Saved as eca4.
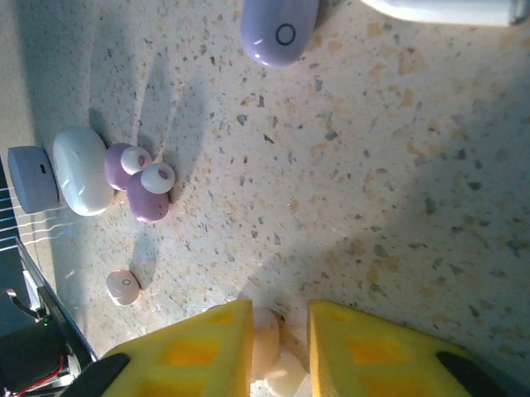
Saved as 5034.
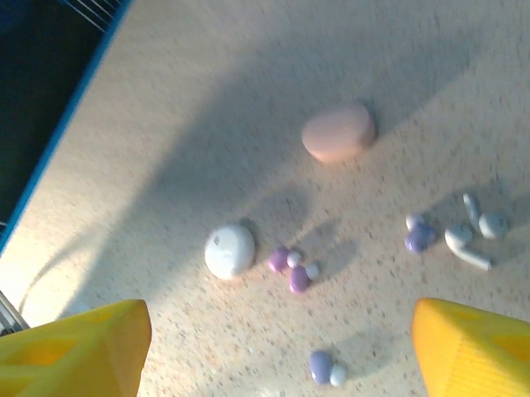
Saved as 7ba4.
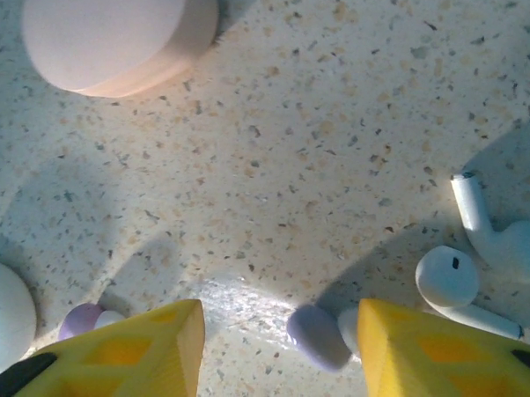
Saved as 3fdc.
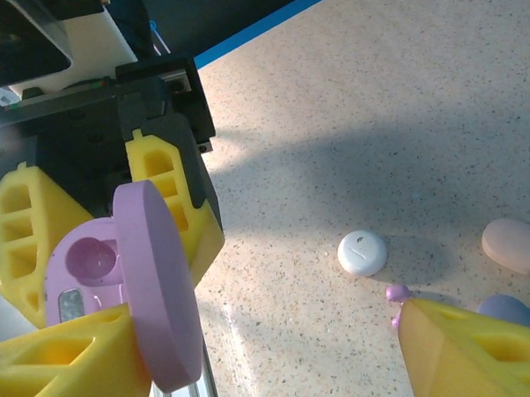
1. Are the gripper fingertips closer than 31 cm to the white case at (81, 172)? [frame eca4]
Yes.
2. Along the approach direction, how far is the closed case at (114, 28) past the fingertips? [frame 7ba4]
3.6 cm.
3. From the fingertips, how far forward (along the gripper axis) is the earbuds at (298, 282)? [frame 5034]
13.5 cm.
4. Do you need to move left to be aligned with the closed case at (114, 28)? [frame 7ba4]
Yes.
